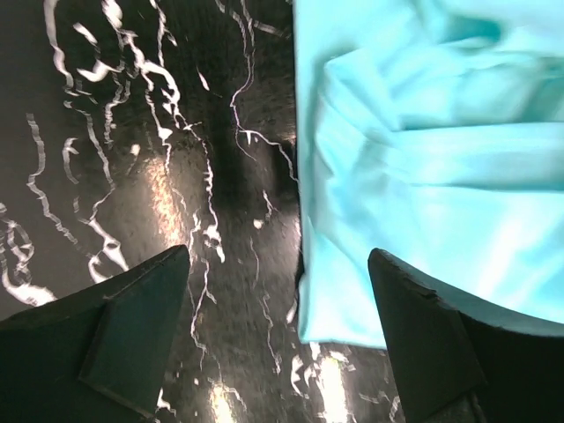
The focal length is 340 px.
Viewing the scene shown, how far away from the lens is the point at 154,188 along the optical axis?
0.219 meters

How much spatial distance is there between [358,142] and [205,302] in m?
0.150

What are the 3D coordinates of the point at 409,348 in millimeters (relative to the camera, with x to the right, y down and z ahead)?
(39, 41, 105)

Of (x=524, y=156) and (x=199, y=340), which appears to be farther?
(x=199, y=340)

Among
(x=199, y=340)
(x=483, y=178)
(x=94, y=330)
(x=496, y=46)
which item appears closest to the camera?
(x=94, y=330)

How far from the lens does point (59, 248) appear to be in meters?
0.222

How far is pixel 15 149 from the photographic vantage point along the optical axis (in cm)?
20.4

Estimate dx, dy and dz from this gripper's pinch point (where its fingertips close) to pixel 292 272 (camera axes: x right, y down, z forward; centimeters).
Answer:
(0.8, 2.2, 9.6)

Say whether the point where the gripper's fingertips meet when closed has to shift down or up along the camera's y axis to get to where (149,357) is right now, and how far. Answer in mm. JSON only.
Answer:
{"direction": "down", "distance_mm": 26}

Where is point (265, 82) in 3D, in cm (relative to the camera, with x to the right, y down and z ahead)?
(-1.1, -8.2, 21.1)

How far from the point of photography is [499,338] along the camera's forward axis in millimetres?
62

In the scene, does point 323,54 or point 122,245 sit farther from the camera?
point 122,245

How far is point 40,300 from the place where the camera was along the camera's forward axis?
0.751ft

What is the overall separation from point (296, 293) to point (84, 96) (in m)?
0.187

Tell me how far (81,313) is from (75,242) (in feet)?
0.562

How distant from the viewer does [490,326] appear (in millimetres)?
70

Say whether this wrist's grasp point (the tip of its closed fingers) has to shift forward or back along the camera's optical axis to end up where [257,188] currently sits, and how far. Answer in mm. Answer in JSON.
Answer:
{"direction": "forward", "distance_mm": 78}

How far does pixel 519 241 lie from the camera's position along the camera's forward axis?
0.229 metres

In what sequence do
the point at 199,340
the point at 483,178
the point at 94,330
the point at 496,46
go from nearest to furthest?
1. the point at 94,330
2. the point at 496,46
3. the point at 483,178
4. the point at 199,340

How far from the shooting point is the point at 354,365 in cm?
27.2

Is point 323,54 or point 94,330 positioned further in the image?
point 323,54

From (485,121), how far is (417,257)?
9.7 cm

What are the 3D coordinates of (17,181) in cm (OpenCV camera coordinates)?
(-16.3, -2.1, 20.8)

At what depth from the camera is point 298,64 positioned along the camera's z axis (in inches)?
7.95

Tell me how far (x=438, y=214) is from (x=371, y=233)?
0.149ft

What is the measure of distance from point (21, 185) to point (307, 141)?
0.586 ft

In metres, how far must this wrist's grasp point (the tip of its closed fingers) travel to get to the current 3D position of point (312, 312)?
0.092
